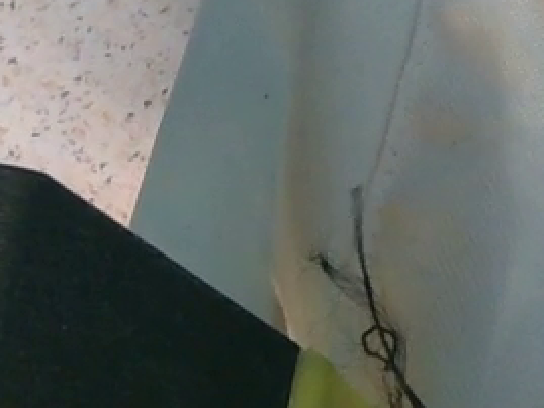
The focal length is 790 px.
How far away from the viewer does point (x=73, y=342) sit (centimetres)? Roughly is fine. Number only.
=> 8
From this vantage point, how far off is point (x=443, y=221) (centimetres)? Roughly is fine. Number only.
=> 20
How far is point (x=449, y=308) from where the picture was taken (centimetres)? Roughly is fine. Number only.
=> 20
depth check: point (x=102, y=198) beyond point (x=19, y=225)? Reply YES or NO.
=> YES
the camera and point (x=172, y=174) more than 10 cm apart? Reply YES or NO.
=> YES
